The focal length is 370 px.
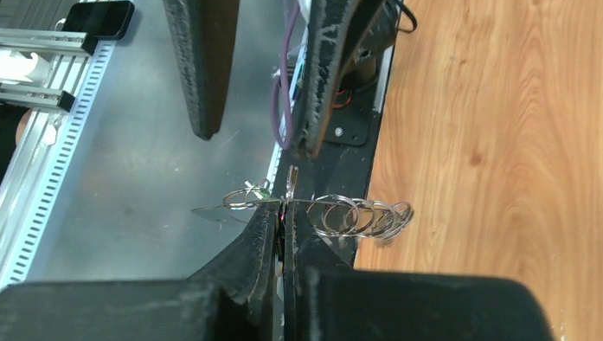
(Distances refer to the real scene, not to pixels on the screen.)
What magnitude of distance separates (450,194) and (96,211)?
19.40 inches

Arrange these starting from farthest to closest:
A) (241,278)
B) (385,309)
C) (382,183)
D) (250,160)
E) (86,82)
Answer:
(86,82) > (250,160) > (382,183) > (241,278) > (385,309)

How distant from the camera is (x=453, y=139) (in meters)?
0.458

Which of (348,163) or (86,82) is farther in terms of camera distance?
(86,82)

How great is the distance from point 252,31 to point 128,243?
1.200ft

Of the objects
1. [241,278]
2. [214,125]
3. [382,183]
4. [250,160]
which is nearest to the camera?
[241,278]

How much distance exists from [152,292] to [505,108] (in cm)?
50.1

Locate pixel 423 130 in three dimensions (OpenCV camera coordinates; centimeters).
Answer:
(15.1, -5.0, 46.9)

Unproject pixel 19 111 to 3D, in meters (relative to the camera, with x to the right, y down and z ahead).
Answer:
(-0.563, -0.118, 0.702)

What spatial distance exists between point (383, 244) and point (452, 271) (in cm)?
7.7

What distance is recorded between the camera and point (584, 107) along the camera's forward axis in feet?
1.431

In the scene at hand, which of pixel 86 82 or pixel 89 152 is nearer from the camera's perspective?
pixel 89 152

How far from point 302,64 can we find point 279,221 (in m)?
0.443

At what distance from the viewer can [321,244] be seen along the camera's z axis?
10.0cm

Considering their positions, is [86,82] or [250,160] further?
[86,82]

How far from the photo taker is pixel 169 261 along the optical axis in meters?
0.492

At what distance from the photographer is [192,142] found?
0.537m

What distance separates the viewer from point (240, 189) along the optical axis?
0.497 meters

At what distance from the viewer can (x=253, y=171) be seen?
19.71 inches

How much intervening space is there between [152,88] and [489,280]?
2.040 feet

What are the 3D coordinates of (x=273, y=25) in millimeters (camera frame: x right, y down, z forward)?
(-43, -222, 564)

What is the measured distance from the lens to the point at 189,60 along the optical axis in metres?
0.093

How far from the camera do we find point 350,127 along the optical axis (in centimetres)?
48.2
